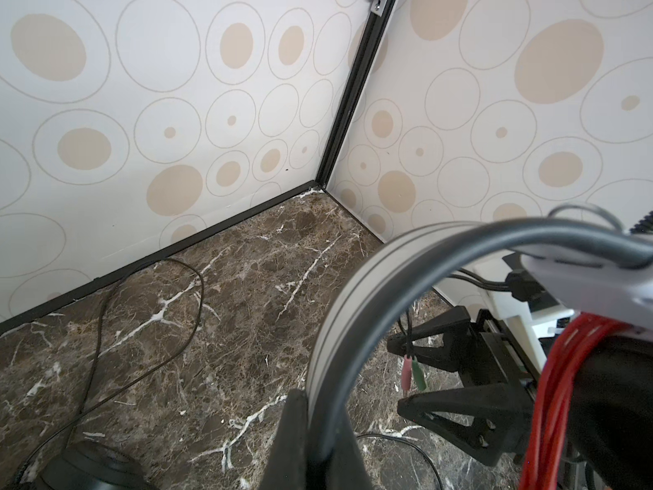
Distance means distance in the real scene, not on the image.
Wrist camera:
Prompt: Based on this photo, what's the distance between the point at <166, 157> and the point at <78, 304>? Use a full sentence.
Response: The distance separating the point at <166, 157> and the point at <78, 304> is roughly 0.259 meters.

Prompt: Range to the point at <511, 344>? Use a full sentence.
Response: Measured from the camera, the point at <511, 344> is 0.234 meters away.

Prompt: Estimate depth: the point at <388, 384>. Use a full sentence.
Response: The distance from the camera to the point at <388, 384> is 0.505 meters.

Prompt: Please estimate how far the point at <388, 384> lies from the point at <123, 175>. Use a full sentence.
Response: The point at <388, 384> and the point at <123, 175> sit about 0.542 meters from each other.

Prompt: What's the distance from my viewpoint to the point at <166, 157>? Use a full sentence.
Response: The point at <166, 157> lies at roughly 0.438 meters from the camera.

